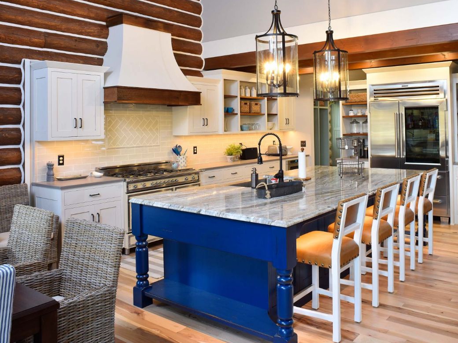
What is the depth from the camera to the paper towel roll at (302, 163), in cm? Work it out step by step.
Edges: (302, 147), (302, 179)
True size across the line of sight ~ 34.0 cm
Size in the image = 179 - 147 = 32 px
Focal length ~ 430 px
Depth = focal length * true size / size in the image = 430 * 34.0 / 32 = 456.9 cm
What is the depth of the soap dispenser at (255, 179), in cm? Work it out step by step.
Edges: (254, 167), (254, 188)
True size across the line of sight ~ 19.0 cm
Size in the image = 188 - 167 = 21 px
Depth = focal length * true size / size in the image = 430 * 19.0 / 21 = 389.0 cm
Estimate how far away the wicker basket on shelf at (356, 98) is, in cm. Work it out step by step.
Edges: (345, 101), (367, 100)
True size across the line of sight ~ 37.8 cm
Size in the image = sqrt((367 - 345)**2 + (101 - 100)**2) = 22 px
Depth = focal length * true size / size in the image = 430 * 37.8 / 22 = 738.8 cm
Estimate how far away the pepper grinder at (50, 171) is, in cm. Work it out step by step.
Edges: (50, 161), (50, 181)
True size across the line of sight ~ 22.6 cm
Size in the image = 181 - 161 = 20 px
Depth = focal length * true size / size in the image = 430 * 22.6 / 20 = 485.9 cm
